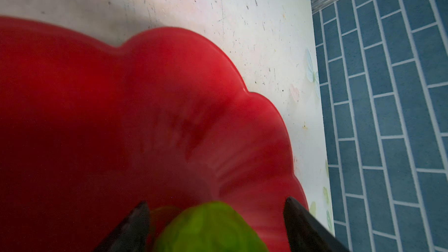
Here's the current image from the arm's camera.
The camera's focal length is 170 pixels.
(1) What's the depth to the red flower-shaped plate located at (106,127) (cm)?
Solution: I'd estimate 9.1 centimetres.
(2) quick check: the red flower-shaped plate located at (106,127) left or right of the tool tip
Solution: Left for the red flower-shaped plate located at (106,127).
(3) Gripper vs the red flower-shaped plate located at (106,127) in the camera picture: move up or move down to point straight at it?
Solution: Up, toward the red flower-shaped plate located at (106,127).
